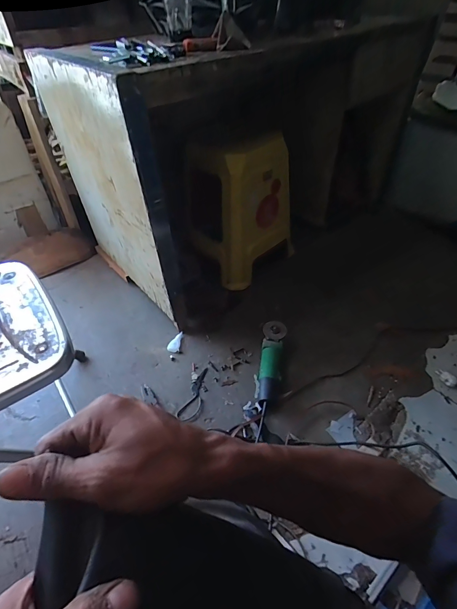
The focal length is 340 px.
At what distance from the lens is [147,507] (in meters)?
0.216

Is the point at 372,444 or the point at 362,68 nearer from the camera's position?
the point at 372,444

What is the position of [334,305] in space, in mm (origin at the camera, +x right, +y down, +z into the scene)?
(355, 5, 1124)

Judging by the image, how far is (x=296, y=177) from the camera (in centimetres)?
127.2

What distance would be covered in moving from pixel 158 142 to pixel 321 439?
40.02 inches

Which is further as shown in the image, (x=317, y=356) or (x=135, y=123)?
(x=317, y=356)

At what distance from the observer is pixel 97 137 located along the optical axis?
0.818m

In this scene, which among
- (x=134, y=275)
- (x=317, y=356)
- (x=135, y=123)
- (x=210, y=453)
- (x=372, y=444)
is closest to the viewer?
(x=210, y=453)

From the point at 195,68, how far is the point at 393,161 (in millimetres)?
936

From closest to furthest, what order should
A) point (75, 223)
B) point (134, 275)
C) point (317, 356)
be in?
point (317, 356) < point (134, 275) < point (75, 223)

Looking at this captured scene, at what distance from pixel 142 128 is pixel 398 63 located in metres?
0.884

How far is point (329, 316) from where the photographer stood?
3.695ft

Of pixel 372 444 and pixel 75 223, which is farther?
pixel 75 223

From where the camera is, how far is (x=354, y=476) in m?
0.278

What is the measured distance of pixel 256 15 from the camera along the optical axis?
99.3 cm

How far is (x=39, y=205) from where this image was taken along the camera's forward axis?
4.574 feet

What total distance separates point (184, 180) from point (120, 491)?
1.063 meters

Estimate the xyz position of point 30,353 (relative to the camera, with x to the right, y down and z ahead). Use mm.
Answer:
(-333, 83, 565)

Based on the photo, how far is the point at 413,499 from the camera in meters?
0.286

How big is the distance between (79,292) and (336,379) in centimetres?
95.6

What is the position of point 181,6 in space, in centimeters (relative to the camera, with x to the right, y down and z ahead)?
(-12.1, -76.9, 86.4)

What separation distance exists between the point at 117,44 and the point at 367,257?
1097mm

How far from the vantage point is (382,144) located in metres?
1.305
